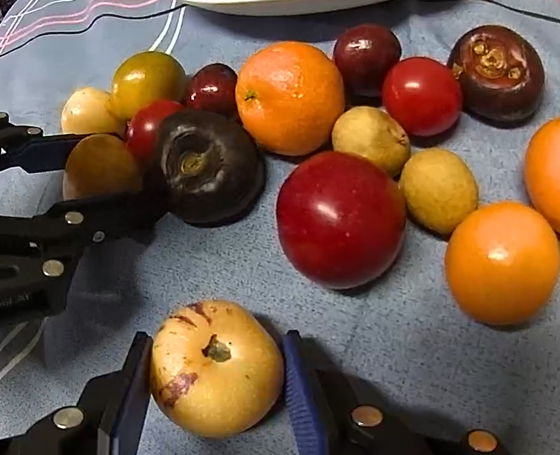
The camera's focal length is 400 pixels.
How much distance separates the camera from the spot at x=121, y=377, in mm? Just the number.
85
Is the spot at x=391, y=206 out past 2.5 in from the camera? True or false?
true
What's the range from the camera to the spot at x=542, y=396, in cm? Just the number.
9.4
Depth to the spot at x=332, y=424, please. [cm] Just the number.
7.5
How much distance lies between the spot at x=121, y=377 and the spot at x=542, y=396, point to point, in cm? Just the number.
12.2
